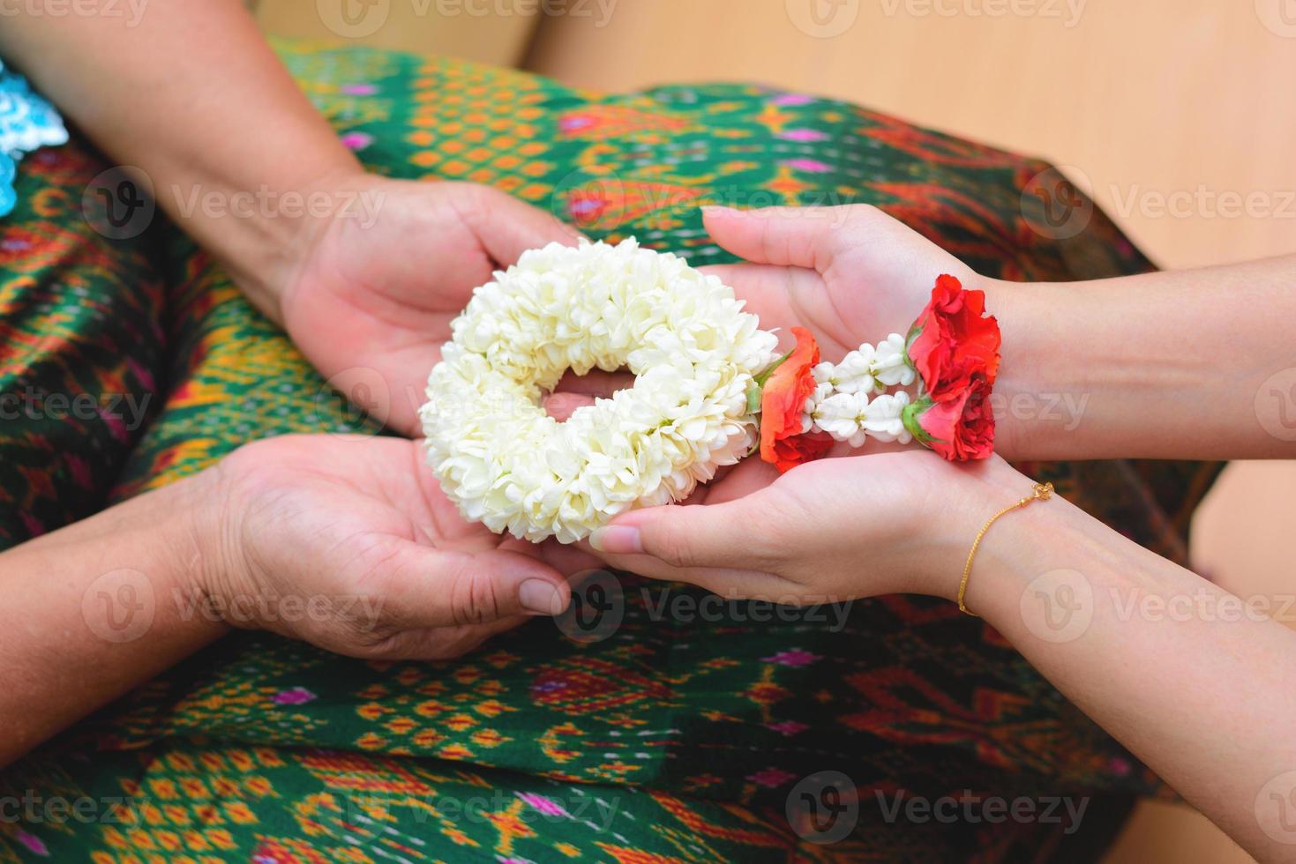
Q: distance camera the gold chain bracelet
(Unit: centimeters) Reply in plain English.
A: The gold chain bracelet has a depth from the camera of 47.4cm.
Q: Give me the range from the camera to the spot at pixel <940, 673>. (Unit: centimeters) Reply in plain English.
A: The picture puts the spot at pixel <940, 673> at a depth of 57.6cm.
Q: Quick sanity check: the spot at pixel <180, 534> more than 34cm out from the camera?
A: yes
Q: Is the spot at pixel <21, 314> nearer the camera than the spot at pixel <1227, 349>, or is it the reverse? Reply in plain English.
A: Comparing the spot at pixel <21, 314> with the spot at pixel <1227, 349>, the nearer to the camera is the spot at pixel <1227, 349>.
